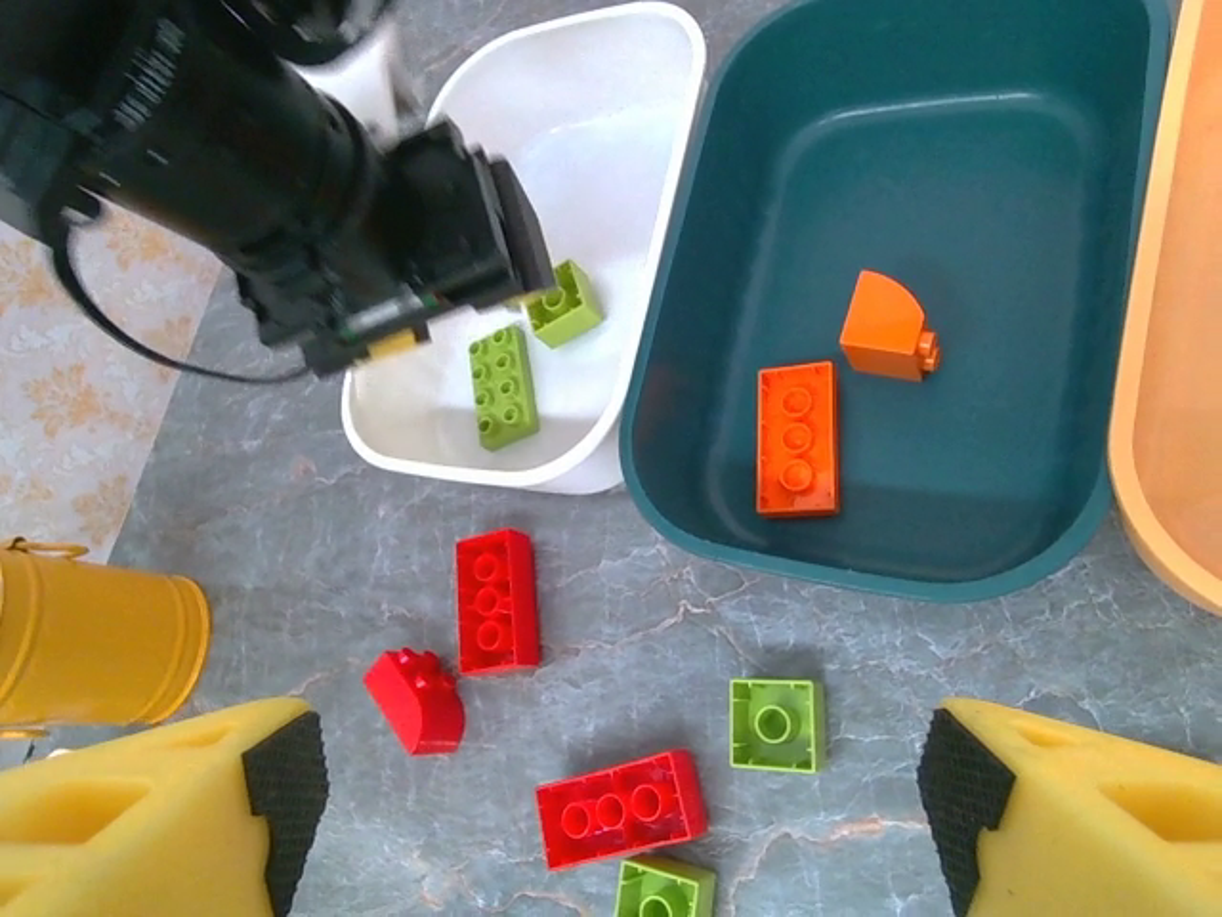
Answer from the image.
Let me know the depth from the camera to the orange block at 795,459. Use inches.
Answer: 12.1 in, roughly.
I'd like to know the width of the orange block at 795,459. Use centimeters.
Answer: It's about 3.2 cm across.
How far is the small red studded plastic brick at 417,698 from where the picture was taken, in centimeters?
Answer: The small red studded plastic brick at 417,698 sits about 33.7 cm away.
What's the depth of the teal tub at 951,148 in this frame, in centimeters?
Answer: It's about 33.1 cm away.
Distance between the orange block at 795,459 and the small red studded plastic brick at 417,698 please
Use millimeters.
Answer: Straight line: 199 mm.
